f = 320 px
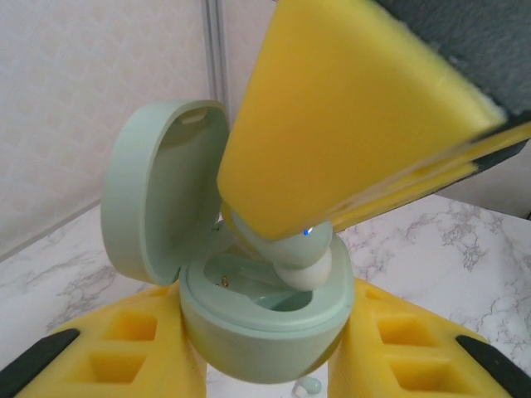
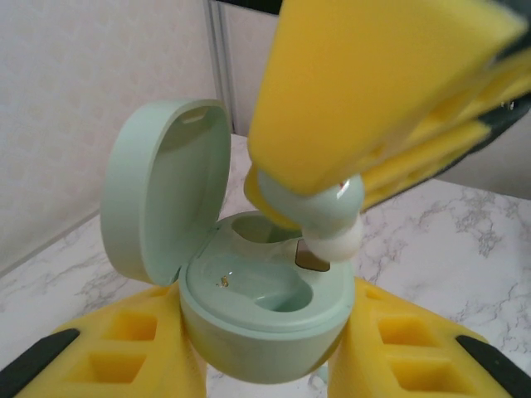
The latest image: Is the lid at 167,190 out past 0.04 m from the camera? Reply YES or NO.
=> YES
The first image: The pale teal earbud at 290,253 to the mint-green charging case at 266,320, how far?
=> 0.013 m
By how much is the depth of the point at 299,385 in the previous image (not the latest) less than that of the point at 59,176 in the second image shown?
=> 0.210 m
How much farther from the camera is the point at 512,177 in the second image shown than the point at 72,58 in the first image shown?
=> 0.101 m
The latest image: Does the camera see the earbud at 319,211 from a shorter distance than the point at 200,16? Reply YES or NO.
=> YES
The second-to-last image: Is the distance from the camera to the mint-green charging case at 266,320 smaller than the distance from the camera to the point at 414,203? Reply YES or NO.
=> YES
